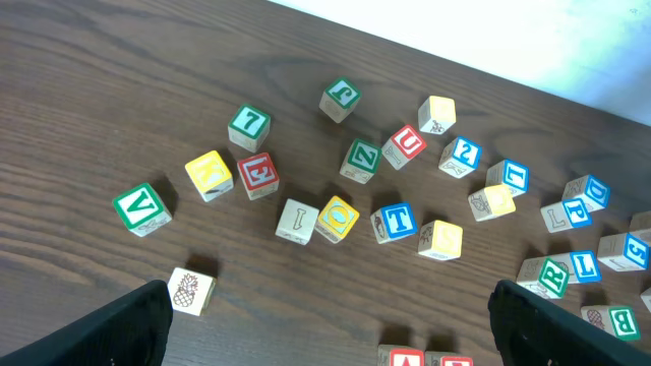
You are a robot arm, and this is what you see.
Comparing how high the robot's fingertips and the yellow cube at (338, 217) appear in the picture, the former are lower.
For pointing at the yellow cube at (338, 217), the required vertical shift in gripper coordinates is down.
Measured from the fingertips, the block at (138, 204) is 9 in away.
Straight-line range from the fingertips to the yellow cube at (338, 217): 8 in.
